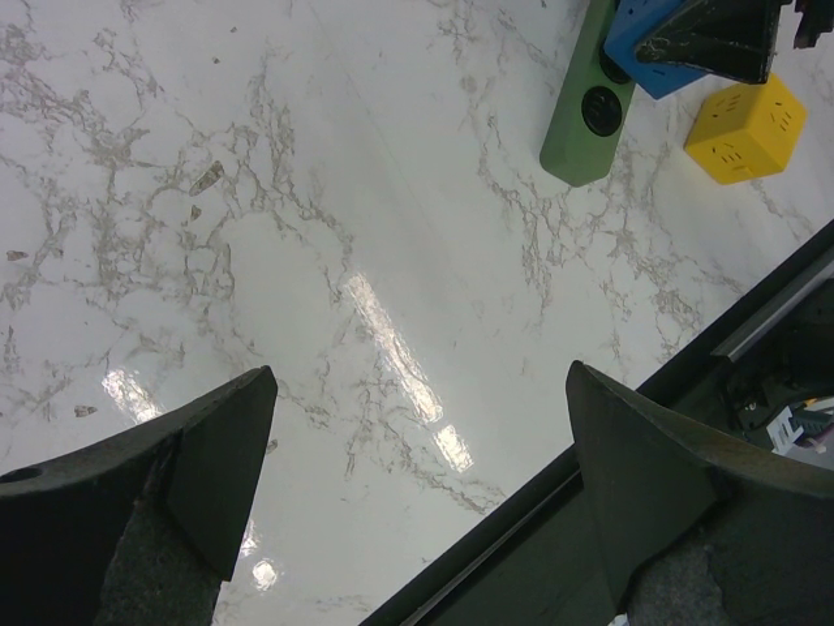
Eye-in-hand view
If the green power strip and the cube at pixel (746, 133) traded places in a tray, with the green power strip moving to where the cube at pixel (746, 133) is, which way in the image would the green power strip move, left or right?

right

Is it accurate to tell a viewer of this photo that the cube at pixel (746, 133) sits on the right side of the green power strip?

yes

